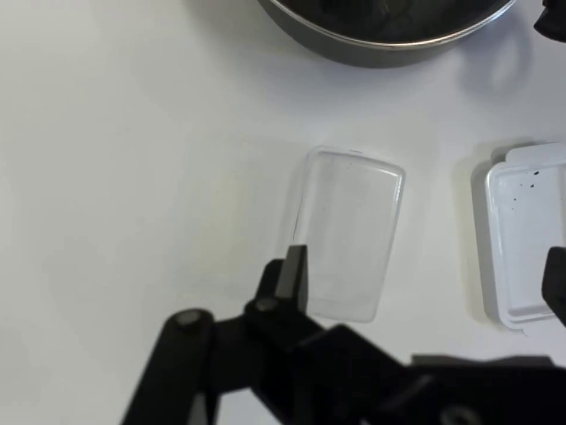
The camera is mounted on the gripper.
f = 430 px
<question>Width across the cover, please. Report lengths in centimetres.</question>
<answer>9.7</answer>
<question>how long the cover in real life
Report lengths in centimetres.</question>
<answer>16.3</answer>
<question>How much is the distance from the cover at (350, 232) to the white tray at (533, 232)? Report lengths in centimetres.</question>
<answer>17.9</answer>
<question>From this vantage point, how far off is the white tray? Report lengths in centimetres.</question>
<answer>42.3</answer>
<question>depth of the desk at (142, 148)
Report lengths in centimetres.</question>
<answer>40.2</answer>
